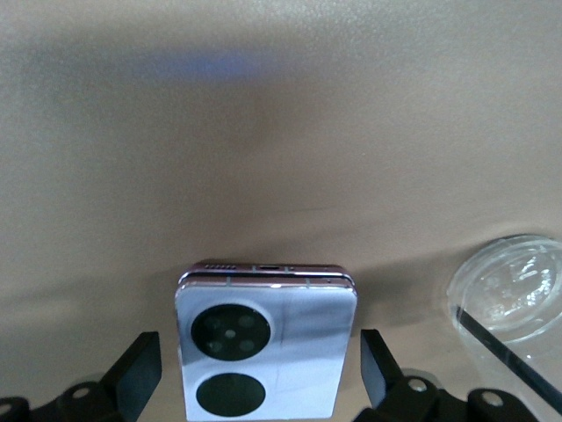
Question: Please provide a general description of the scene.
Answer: A pale, glossy device with two large dark circular lenses lies on a plain beige surface between two black gripper fingers. To the right is a clear, round, cup-like object with a dark, straight strip in front of it or inside it. A faint blue glow is visible on the surface near the top of the image.

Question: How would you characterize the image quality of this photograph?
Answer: The image is somewhat soft and grainy.

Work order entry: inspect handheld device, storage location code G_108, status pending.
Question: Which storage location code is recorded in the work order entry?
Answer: G_108

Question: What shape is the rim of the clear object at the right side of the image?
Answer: Round

